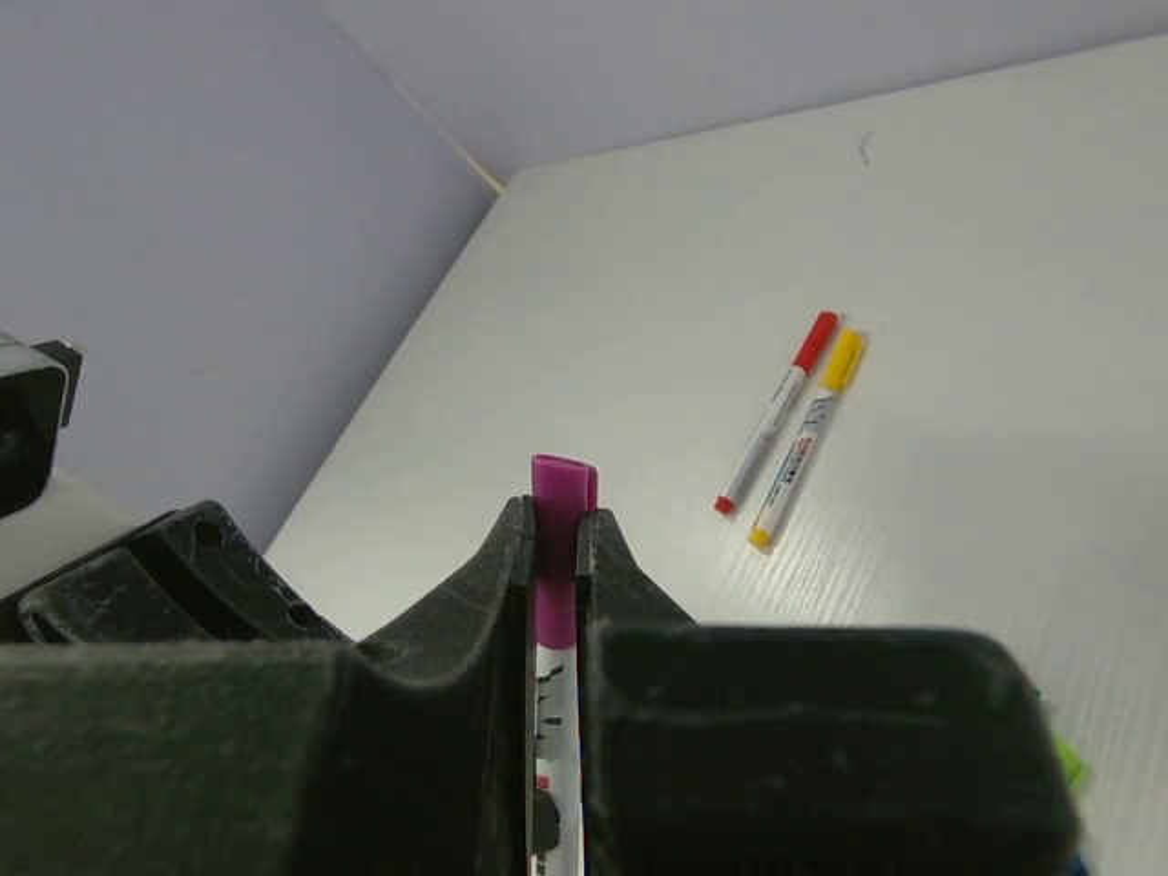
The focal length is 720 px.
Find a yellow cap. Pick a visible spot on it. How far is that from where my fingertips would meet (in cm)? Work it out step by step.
Where the fingertips would meet: at (582, 514), depth ≈ 14.9 cm
Yellow cap: at (845, 356), depth ≈ 41.6 cm
Forward = object depth − fingertip depth = 41.6 − 14.9 = 26.7 cm
Right of the fingertips ≈ 14.7 cm
Down from the fingertips ≈ -6.1 cm
Straight-line distance = √(forward² + right² + down²) = √(26.7² + 14.7² + (-6.1)²) = 31.1 cm
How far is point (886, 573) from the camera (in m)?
0.341
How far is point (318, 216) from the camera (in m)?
0.786
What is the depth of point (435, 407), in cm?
68.8
